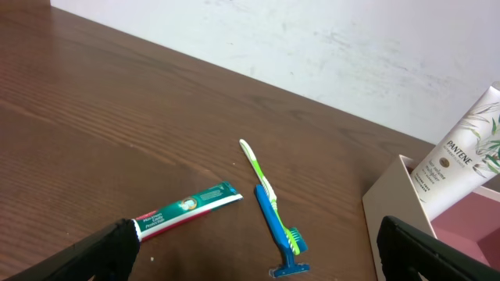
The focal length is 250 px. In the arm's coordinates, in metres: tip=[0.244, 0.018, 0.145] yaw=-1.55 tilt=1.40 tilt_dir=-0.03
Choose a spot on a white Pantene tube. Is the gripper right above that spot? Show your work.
White Pantene tube: pixel (461, 164)
Going straight down, the gripper lands: below the image
Error right in the image ≈ 0.222 m
Error up in the image ≈ 0.131 m
Image right, in the arm's axes = (cos(yaw), sin(yaw)) = (cos(-1.55), sin(-1.55)) = (0.021, -1.000)
Image up, in the arm's axes = (-sin(yaw), cos(yaw)) = (1.000, 0.021)
Move = error right × image right + error up × image up = 0.222 × (0.021, -1.000) + 0.131 × (1.000, 0.021) = (0.136, -0.219) m
Target = tip + move = (0.244, 0.018) + (0.136, -0.219) = (0.380, -0.201) m
Length of the move = √(0.136² + (-0.219)²) = 0.258 m
Lined up (within 0.02 m)? 0.258 ≥ 0.02, so no
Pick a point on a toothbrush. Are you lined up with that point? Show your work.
Toothbrush: pixel (295, 241)
Going straight down, the gripper lands: below the image
Error right in the image ≈ 0.096 m
Error up in the image ≈ 0.099 m
Image right, in the arm's axes = (cos(yaw), sin(yaw)) = (cos(-1.55), sin(-1.55)) = (0.021, -1.000)
Image up, in the arm's axes = (-sin(yaw), cos(yaw)) = (1.000, 0.021)
Move = error right × image right + error up × image up = 0.096 × (0.021, -1.000) + 0.099 × (1.000, 0.021) = (0.101, -0.094) m
Target = tip + move = (0.244, 0.018) + (0.101, -0.094) = (0.345, -0.076) m
Length of the move = √(0.101² + (-0.094)²) = 0.138 m
Lined up (within 0.02 m)? 0.138 ≥ 0.02, so no
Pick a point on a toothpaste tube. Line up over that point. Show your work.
Toothpaste tube: pixel (164, 218)
Going straight down, the gripper lands: below the image
Error right in the image ≈ -0.042 m
Error up in the image ≈ 0.091 m
Image right, in the arm's axes = (cos(yaw), sin(yaw)) = (cos(-1.55), sin(-1.55)) = (0.021, -1.000)
Image up, in the arm's axes = (-sin(yaw), cos(yaw)) = (1.000, 0.021)
Move = error right × image right + error up × image up = -0.042 × (0.021, -1.000) + 0.091 × (1.000, 0.021) = (0.090, 0.044) m
Target = tip + move = (0.244, 0.018) + (0.090, 0.044) = (0.334, 0.062) m
Length of the move = √(0.090² + 0.044²) = 0.100 m
Lined up already (within 0.02 m)? 0.100 ≥ 0.02, so no
